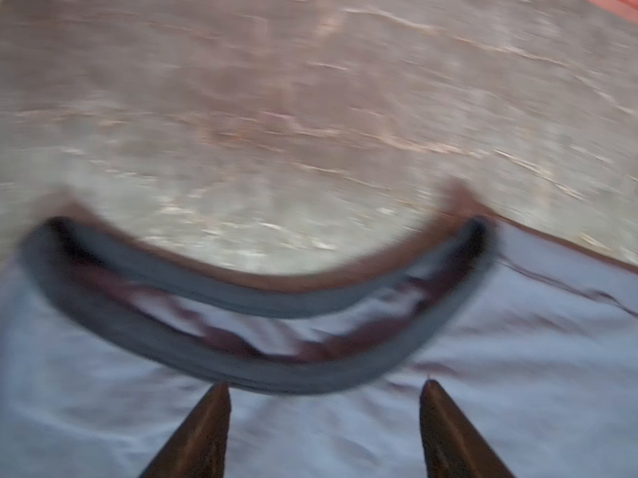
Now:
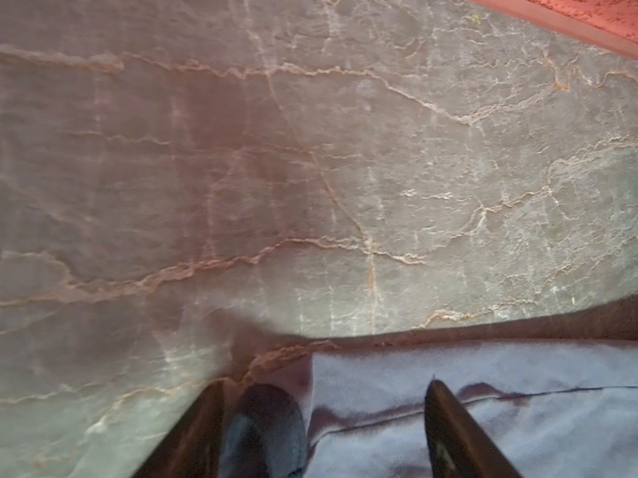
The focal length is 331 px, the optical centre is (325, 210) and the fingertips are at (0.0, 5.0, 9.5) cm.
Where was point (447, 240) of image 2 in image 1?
[601, 190]
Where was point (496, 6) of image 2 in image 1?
out of view
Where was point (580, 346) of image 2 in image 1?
out of view
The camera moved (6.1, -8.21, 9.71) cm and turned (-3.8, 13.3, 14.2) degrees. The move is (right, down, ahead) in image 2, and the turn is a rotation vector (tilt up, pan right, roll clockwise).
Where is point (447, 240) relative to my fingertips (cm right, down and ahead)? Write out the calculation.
Same point in image 1: (601, 190)
Lens distortion: small
With the camera's turn undone = (601, 190) rotated by (3.8, -13.3, -14.2) degrees = (480, 122)
Disparity in y = 122 - 240 = -118 px
Pixels from centre = 122 - 210 = -88 px
Depth = (focal length * move down - pixels from centre * move ahead) / disparity = (331 * (-8.21) - (-88) * 9.71) / (-118) = (-2717.51 - (-854.48)) / (-118) = -1863.03 / (-118) = 15.8 cm
Right of the camera = (x - centre x) * depth / focal length = (447 - 325) * 15.8 / 331 = 5.8 cm
Down from the camera = (y - centre y) * depth / focal length = (240 - 210) * 15.8 / 331 = 1.4 cm
Offset = (right, down, depth) - fingertips = (5.8, 1.4, 15.8) - (0.0, 5.0, 9.5) = (5.8, -3.6, 6.3) cm
Between the fingers? no
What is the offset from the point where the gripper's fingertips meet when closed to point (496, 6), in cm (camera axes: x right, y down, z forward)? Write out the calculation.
Same point in image 1: out of view, so can't triangulate
Depth by eye: about 18.7 cm
Right of the camera: about 9.7 cm
Down from the camera: about -10.8 cm
Offset = (right, down, depth) - fingertips = (9.7, -10.8, 18.7) - (0.0, 5.0, 9.5) = (9.7, -15.8, 9.2) cm
Between the fingers? no
